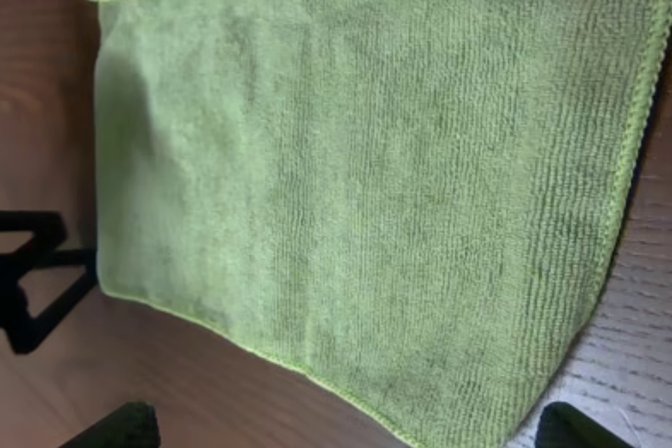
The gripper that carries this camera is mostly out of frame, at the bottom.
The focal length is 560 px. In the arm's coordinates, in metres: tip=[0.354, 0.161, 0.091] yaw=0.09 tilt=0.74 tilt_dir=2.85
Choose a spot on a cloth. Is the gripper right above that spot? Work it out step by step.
Cloth: at (375, 93)
Spot straight below the gripper: (552, 316)
Gap right in the image ≈ -0.073 m
Gap up in the image ≈ 0.070 m
Image right, in the arm's axes = (cos(yaw), sin(yaw)) = (cos(0.09), sin(0.09)) = (0.996, 0.090)
Image up, in the arm's axes = (-sin(yaw), cos(yaw)) = (-0.090, 0.996)
Move = gap right × image right + gap up × image up = -0.073 × (0.996, 0.090) + 0.070 × (-0.090, 0.996) = (-0.079, 0.063) m
New position = tip + move = (0.354, 0.161) + (-0.079, 0.063) = (0.275, 0.224) m
Length of the move = √((-0.079)² + 0.063²) = 0.101 m
Lined up (within 0.02 m)? 0.101 ≥ 0.02, so no
